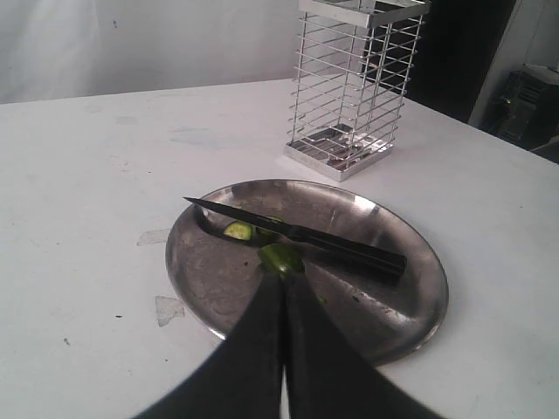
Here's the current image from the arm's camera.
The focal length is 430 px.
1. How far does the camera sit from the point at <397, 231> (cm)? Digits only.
44.7
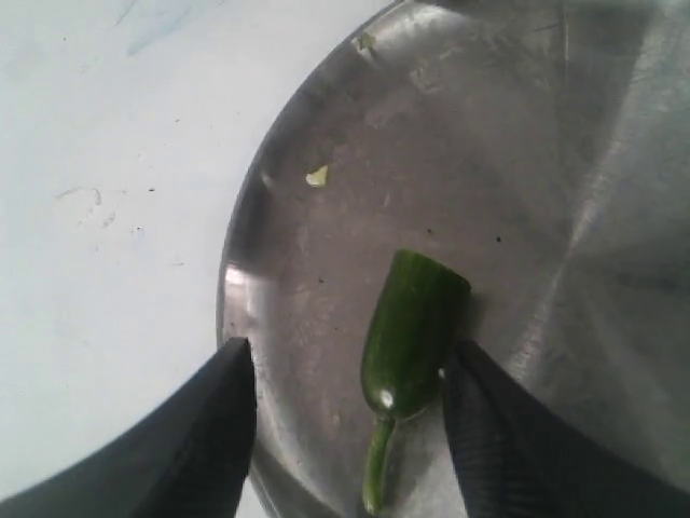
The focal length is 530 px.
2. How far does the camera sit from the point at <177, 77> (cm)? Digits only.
29.5
